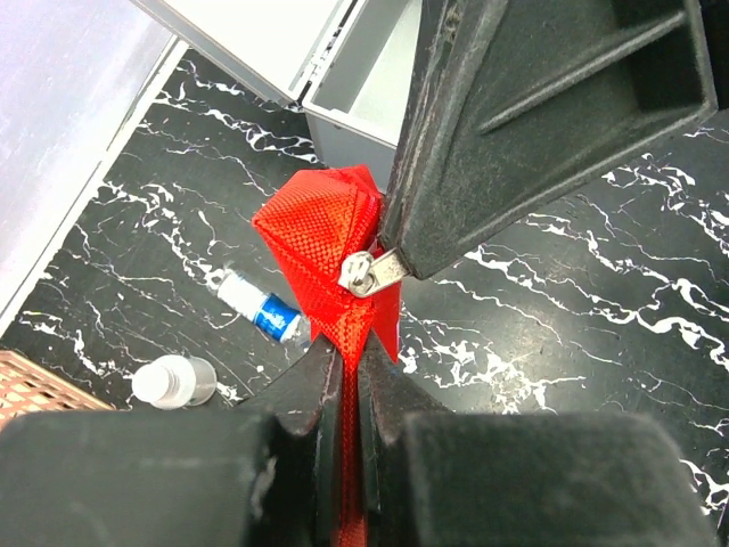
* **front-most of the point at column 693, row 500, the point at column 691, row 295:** the point at column 693, row 500
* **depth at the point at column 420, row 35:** 4.5 inches
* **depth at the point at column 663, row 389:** 16.9 inches
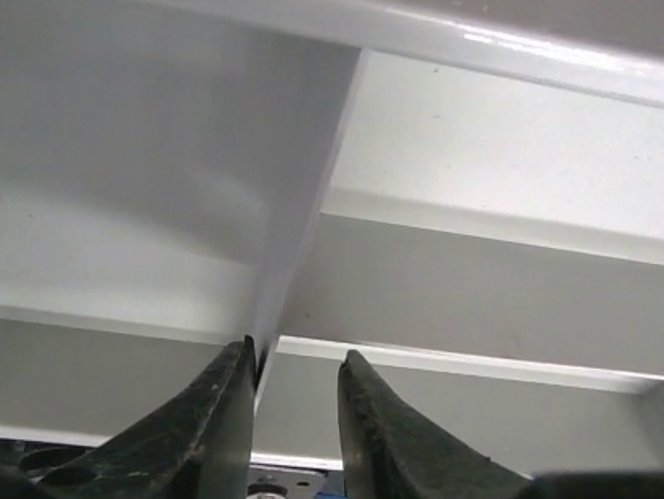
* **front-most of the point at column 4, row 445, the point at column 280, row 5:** the point at column 280, row 5
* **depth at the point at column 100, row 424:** 6.8 inches
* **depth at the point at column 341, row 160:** 5.3 inches
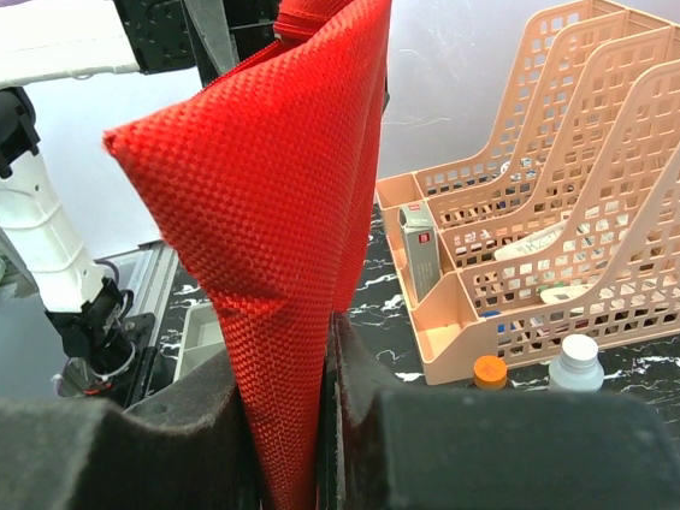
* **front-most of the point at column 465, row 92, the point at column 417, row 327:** the point at column 417, row 327
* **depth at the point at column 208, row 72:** 10.4 inches
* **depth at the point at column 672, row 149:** 18.7 inches
